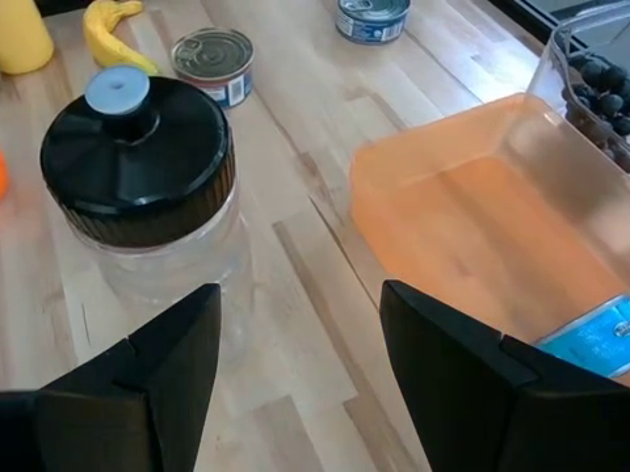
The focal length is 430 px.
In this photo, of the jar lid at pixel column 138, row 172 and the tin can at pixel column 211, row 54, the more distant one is the tin can.
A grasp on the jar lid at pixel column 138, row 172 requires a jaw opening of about 0.064 m.
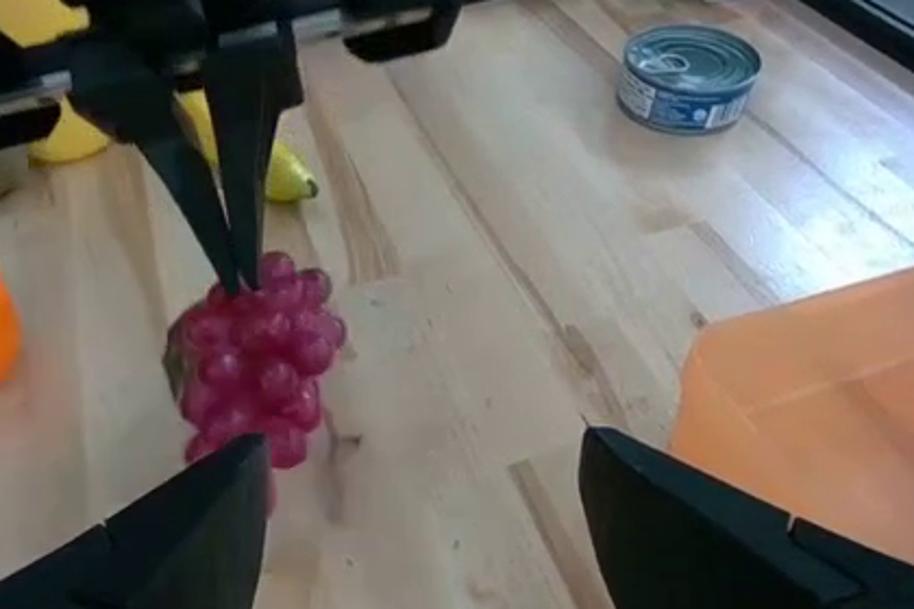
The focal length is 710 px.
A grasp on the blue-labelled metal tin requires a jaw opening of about 0.076 m.
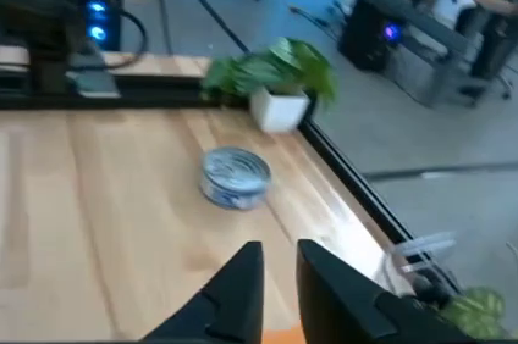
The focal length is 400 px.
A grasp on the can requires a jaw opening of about 0.081 m.
